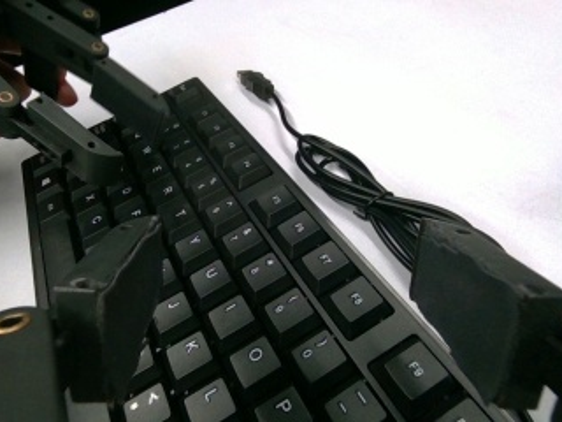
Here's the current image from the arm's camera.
Give me the depth of point (320, 294). Measure in cm. No need to be exact. Write numbers in words. Fourteen centimetres
Estimate depth: point (418, 146). Measure in cm. No need to be exact. Write numbers in words. Twenty-one centimetres
What's the camera's distance to point (220, 211), in cm? No need to be exact. Write numbers in words. Seventeen centimetres
Need to know the nearer one: point (324, 329) or point (188, 43). Point (324, 329)
What is the direct line distance between point (418, 146) and point (371, 340), in cm? No need to be exact. Write numbers in words. Twelve centimetres
